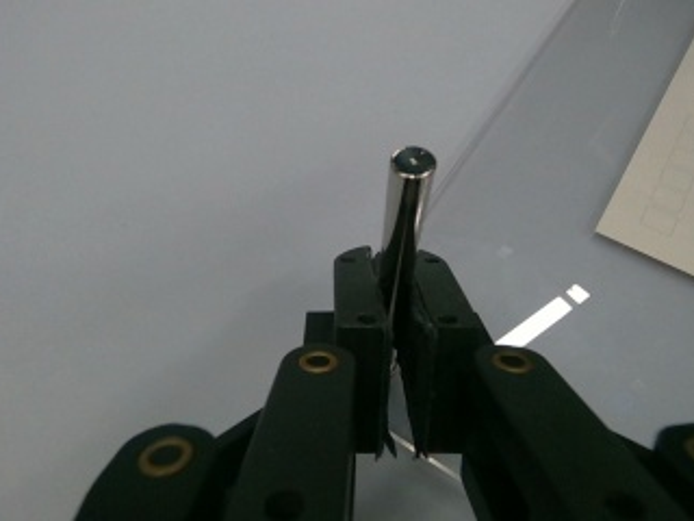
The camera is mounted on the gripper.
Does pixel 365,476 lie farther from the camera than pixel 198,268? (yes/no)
No
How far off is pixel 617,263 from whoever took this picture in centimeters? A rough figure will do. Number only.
14
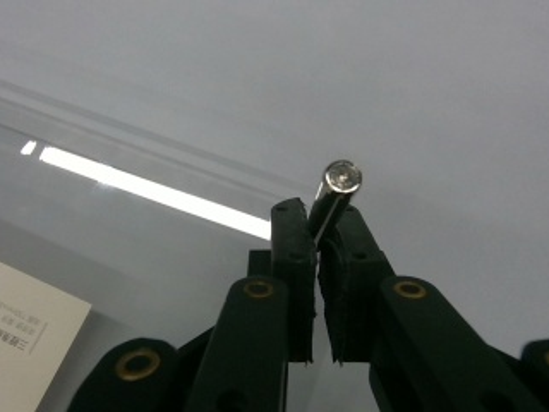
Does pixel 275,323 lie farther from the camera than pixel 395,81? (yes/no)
No
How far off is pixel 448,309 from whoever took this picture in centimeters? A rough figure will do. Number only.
6
